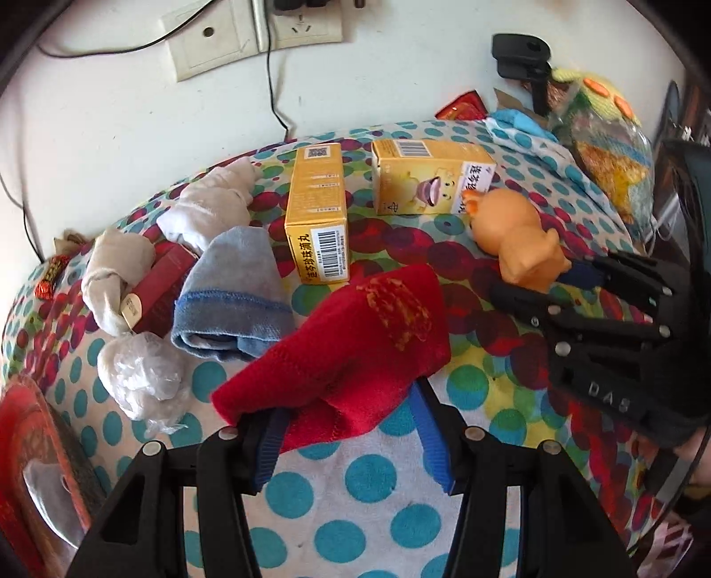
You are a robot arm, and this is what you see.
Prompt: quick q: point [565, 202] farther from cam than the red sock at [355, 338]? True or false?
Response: True.

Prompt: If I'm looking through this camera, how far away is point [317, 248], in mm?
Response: About 133 mm.

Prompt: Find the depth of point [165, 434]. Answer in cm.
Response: About 11.6 cm.

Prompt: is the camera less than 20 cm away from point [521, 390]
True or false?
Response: True.

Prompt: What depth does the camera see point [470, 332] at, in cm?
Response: About 14.2 cm.

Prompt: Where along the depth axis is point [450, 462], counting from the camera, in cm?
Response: About 6.5 cm.

